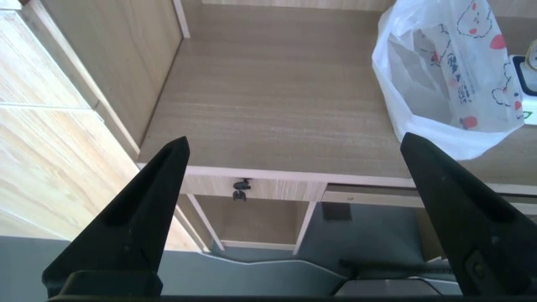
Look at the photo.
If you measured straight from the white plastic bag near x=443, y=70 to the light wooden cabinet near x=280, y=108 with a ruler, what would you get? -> 0.321 metres
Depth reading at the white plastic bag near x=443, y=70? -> 0.521 metres
